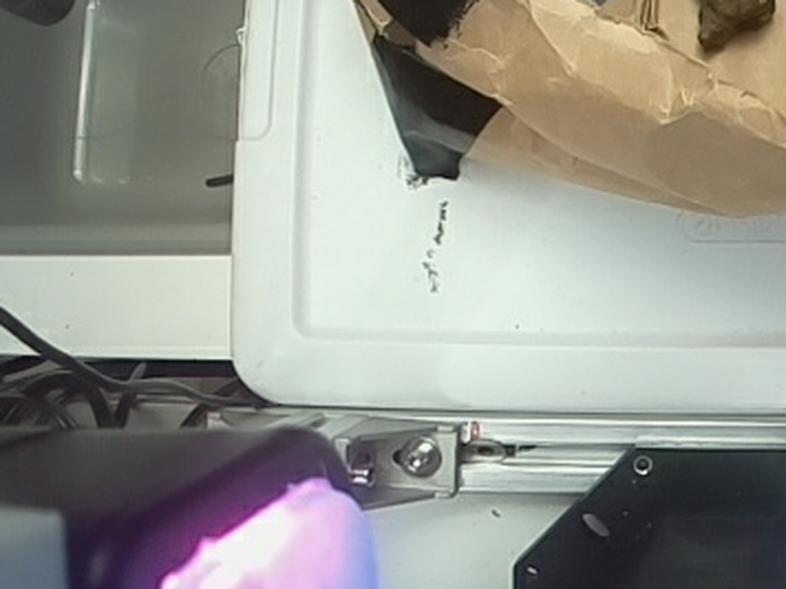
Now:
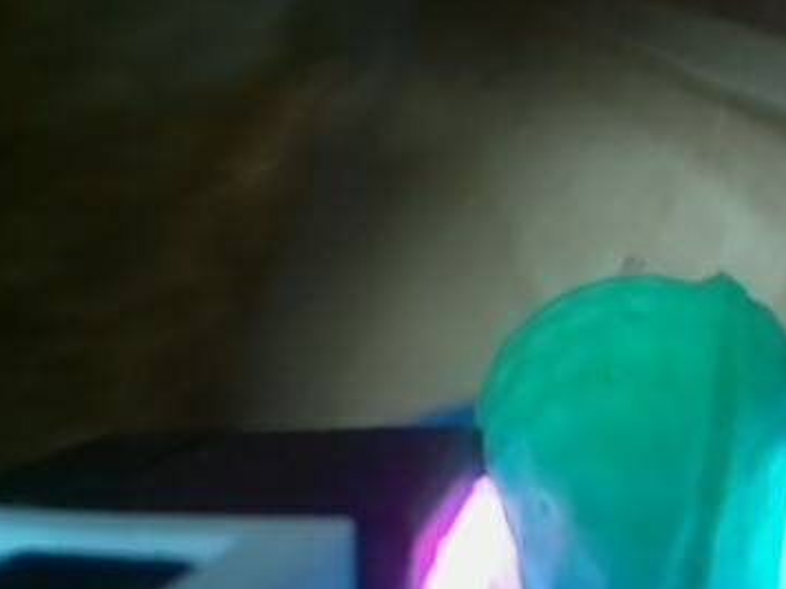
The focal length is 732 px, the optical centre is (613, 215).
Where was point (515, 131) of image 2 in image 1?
out of view
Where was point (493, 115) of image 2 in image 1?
out of view
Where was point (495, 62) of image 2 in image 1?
out of view
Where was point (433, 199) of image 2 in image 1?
out of view
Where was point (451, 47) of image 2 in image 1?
out of view
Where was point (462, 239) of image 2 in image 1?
out of view
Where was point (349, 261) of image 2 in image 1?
out of view
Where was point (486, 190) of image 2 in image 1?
out of view
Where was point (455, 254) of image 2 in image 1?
out of view
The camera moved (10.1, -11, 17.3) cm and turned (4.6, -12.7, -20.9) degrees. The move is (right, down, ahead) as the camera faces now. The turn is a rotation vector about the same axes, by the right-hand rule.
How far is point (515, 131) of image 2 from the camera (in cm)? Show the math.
In image 1: out of view, so can't triangulate
Depth by eye ≈ 13.2 cm
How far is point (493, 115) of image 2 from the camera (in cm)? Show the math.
In image 1: out of view, so can't triangulate
Depth by eye ≈ 13.3 cm
